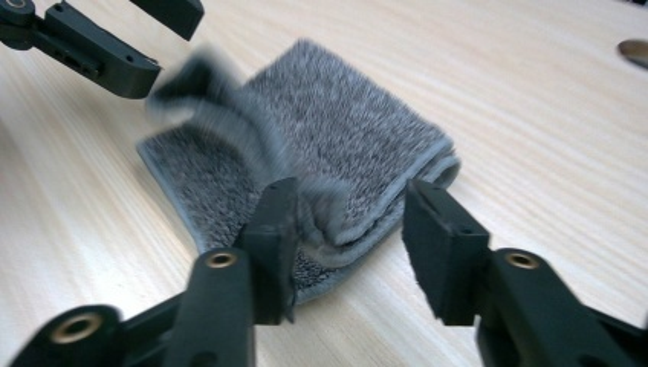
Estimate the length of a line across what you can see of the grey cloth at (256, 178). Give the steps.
True size ≈ 13.3 cm
Edges: (193, 236), (367, 78)
Size in the image = √((367 - 193)² + (236 - 78)²) = 235 px
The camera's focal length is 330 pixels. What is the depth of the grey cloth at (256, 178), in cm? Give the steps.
Distance = focal length · true size / size in the image = 330 · 13.3 / 235 = 18.7 cm
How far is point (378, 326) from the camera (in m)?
0.156
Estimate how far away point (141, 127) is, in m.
0.231
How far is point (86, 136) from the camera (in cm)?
22.6
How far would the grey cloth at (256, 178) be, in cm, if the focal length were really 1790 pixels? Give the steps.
Distance = focal length · true size / size in the image = 1790 · 13.3 / 235 = 101.3 cm
